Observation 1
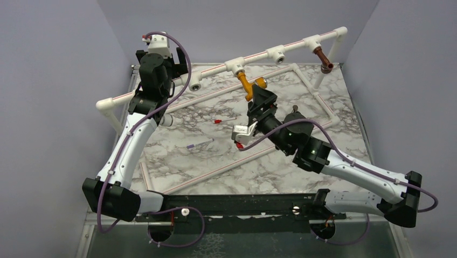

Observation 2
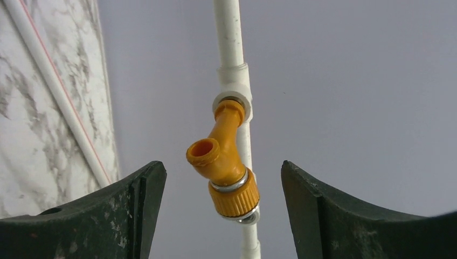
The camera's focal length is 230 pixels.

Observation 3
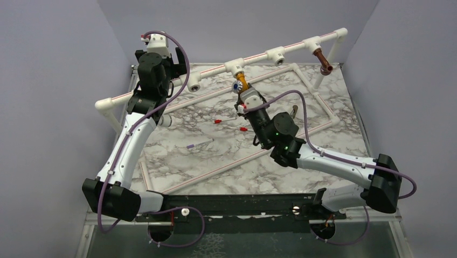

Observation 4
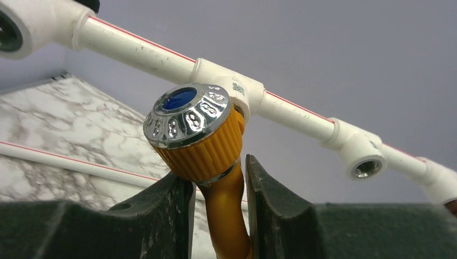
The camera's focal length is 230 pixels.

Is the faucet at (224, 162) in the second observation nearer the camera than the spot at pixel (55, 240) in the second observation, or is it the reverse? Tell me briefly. the spot at pixel (55, 240) in the second observation
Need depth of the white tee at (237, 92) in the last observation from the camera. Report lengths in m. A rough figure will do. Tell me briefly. Looks like 0.18 meters.
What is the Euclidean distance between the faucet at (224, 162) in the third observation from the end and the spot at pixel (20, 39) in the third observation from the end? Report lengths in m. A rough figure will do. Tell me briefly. Estimated: 0.49 meters.
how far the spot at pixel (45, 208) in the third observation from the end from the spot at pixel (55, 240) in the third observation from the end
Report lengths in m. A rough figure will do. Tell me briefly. approx 0.50 meters
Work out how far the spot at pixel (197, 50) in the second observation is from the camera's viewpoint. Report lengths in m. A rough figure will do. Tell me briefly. Looks like 0.64 meters.
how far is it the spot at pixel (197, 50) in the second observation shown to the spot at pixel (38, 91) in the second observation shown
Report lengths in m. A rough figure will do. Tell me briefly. Approximately 0.37 meters.
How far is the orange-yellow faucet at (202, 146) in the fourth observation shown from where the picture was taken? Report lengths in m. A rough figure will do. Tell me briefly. It's about 0.09 meters away.
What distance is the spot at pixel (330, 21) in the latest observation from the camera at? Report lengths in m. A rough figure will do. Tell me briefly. Roughly 0.49 meters from the viewpoint.
